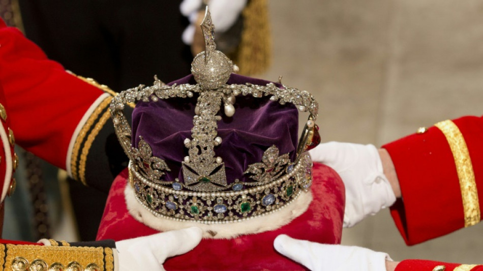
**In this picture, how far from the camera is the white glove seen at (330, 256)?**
About 1.07 meters

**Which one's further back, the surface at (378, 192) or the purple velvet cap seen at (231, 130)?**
The surface at (378, 192)

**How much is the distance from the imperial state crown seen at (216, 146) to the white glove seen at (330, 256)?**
About 0.19 meters

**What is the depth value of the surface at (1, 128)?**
About 1.01 meters

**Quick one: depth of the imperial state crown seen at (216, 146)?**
About 1.03 meters

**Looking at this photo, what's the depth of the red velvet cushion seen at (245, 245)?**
About 1.06 meters

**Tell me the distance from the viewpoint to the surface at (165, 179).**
About 1.07 meters

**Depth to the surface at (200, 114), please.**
About 1.05 meters

